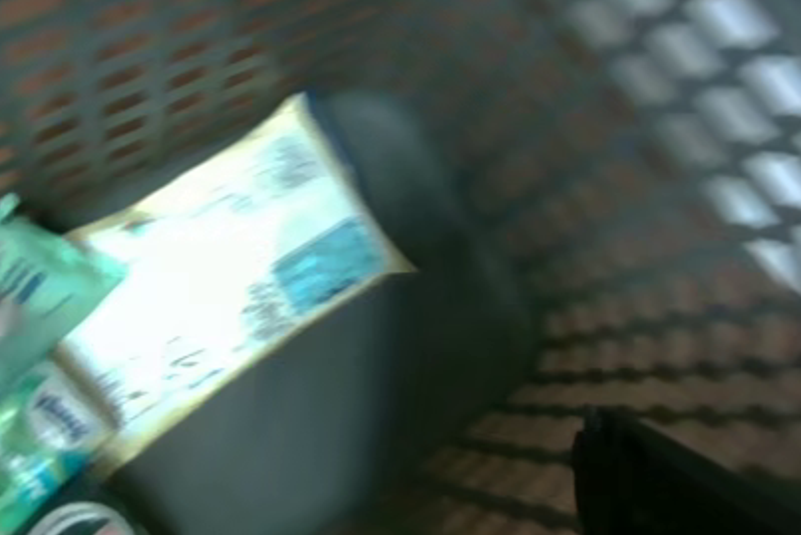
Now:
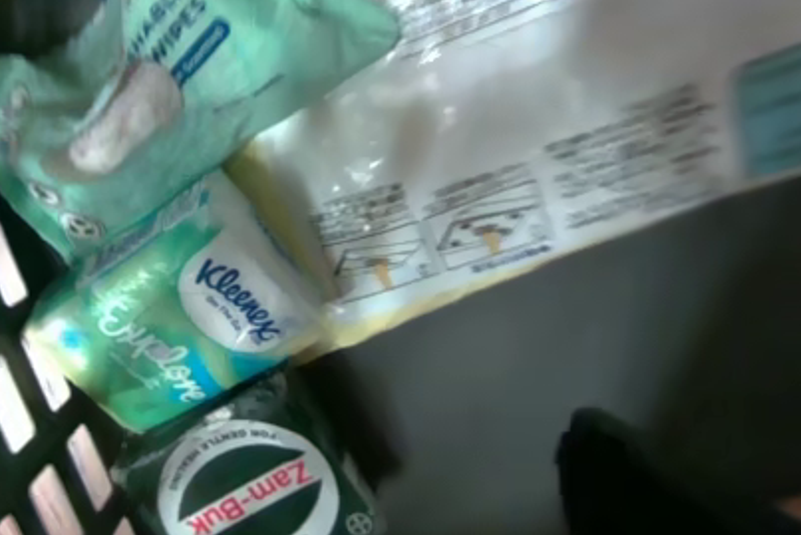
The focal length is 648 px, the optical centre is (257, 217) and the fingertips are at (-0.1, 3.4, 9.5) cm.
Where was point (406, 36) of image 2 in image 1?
[130, 273]
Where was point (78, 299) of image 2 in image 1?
out of view
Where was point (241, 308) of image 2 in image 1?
[63, 420]
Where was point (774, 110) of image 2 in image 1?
[293, 282]
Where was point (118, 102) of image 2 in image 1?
out of view
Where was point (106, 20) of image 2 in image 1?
out of view
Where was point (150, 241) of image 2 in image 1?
[8, 394]
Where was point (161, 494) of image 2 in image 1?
out of view
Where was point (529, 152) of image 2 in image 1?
[196, 319]
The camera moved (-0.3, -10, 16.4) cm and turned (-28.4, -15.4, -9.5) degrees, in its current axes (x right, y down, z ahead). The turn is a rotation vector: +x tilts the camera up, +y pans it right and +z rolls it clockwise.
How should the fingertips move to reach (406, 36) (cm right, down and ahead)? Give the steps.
Same point in image 1: (130, 273)
Lens distortion: small
With the camera's turn undone = (130, 273) rotated by (28.4, 15.4, 9.5) degrees = (326, -72)
Disparity in y = -72 - 36 = -108 px
Pixels from centre = -72 - 217 = -289 px
Depth = (focal length × move down - pixels from centre × move ahead) / disparity = (648 × (-10) - (-289) × 16.4) / (-108) = (-6480 - (-4739.6)) / (-108) = -1740.4 / (-108) = 16.1 cm
Right of the camera = (x - centre x) × depth / focal length = (406 - 257) × 16.1 / 648 = 3.7 cm
Down from the camera = (y - centre y) × depth / focal length = (36 - 217) × 16.1 / 648 = -4.5 cm
From the fingertips = (right, down, depth) - fingertips = (3.7, -4.5, 16.1) - (-0.1, 3.4, 9.5) = (3.8, -7.9, 6.6) cm
Would the fingertips close on that exact spot? no
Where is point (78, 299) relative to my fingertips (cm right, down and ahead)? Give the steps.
Same point in image 1: out of view, so can't triangulate
Depth by eye ≈ 17.8 cm
Right of the camera = (x - centre x) × depth / focal length = (78 - 257) × 17.8 / 648 = -4.9 cm
Down from the camera = (y - centre y) × depth / focal length = (299 - 217) × 17.8 / 648 = 2.3 cm
From the fingertips = (right, down, depth) - fingertips = (-4.9, 2.3, 17.8) - (-0.1, 3.4, 9.5) = (-4.8, -1.1, 8.3) cm
Would the fingertips close on that exact spot? no
